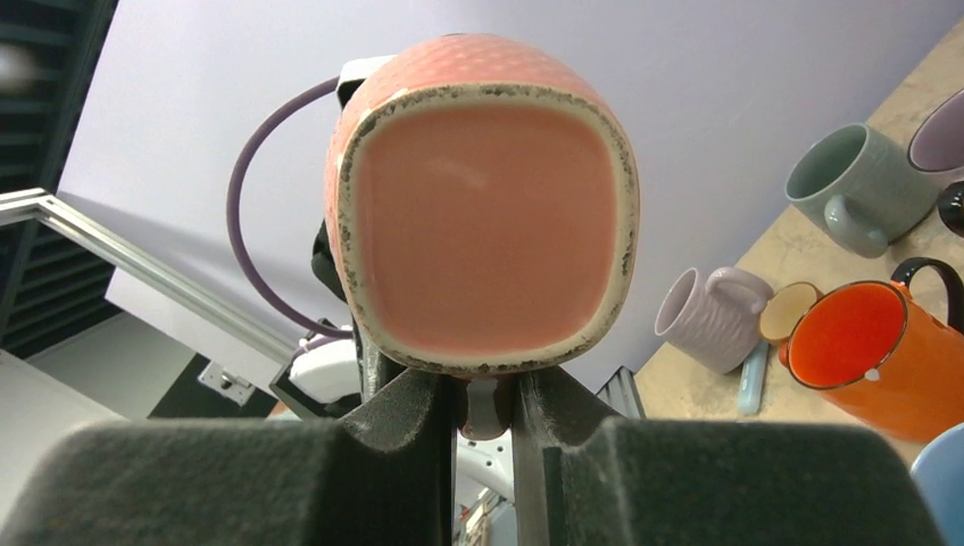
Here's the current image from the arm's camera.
**To keep the looped handle at (912, 264) in the shot while discarding one half, right or left, which half goes?**
Left.

**If a scanner swept across the photo starting from its right edge, which would it reach first, the salmon mug at (483, 184) or the blue mug at (938, 465)?**
The blue mug.

**Reading the photo row by row from the bottom, which of the looped handle at (912, 264) or the blue mug at (938, 465) would you reach first?**
The blue mug.

**In a photo editor, should I drag the salmon mug at (483, 184) left or right to bring it horizontally closer to the blue mug at (938, 465)?**
Right.

**When painting this scene from back to front, would the salmon mug at (483, 184) be painted after the blue mug at (938, 465)?**
Yes.

**Between the looped handle at (912, 264) and the image centre, which has the larger pixel x-coordinate, the object or the centre?**
The object.

